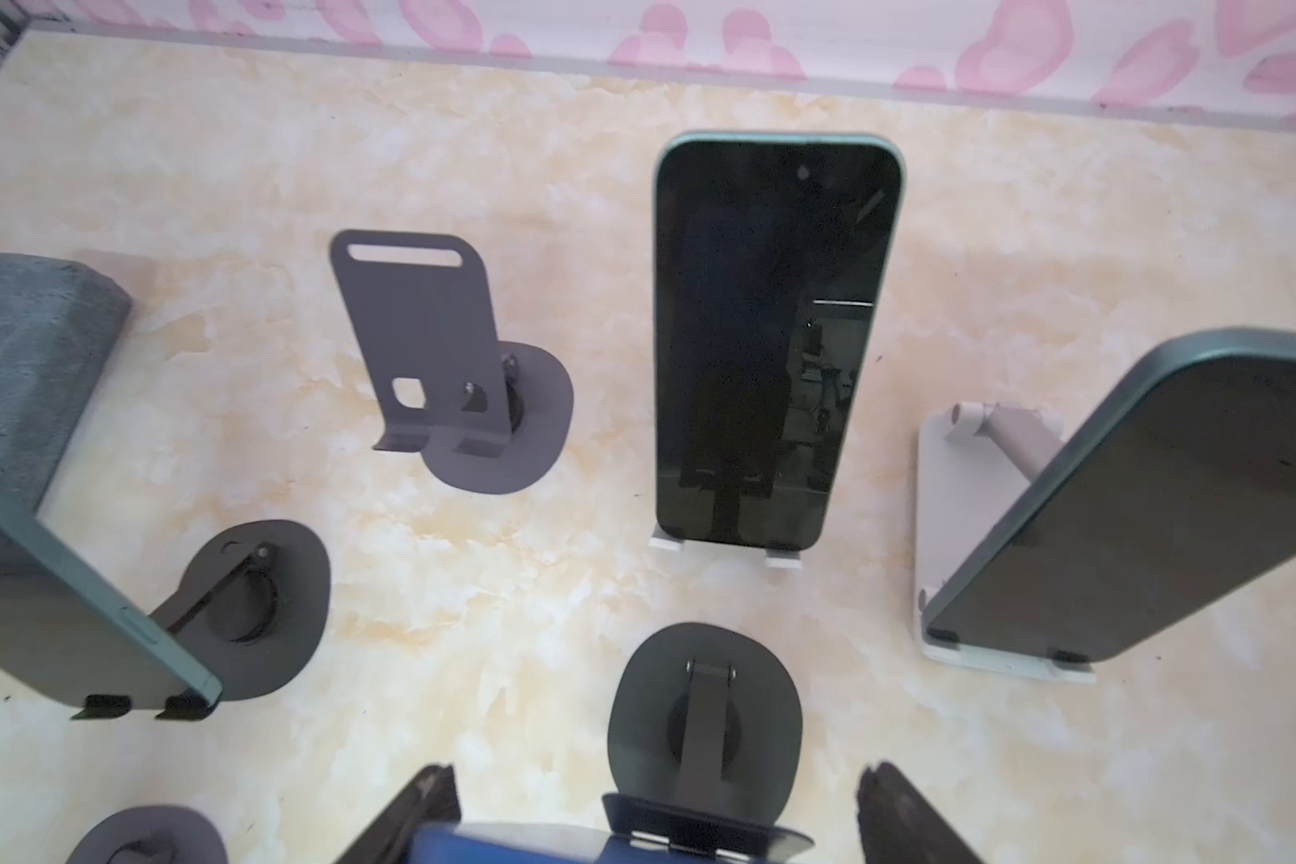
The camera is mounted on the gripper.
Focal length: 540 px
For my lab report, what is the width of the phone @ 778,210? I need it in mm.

Roughly 69 millimeters.

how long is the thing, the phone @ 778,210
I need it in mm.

I'd put the phone @ 778,210 at 145 millimeters.

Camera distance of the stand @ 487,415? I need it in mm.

It's roughly 233 millimeters from the lens.

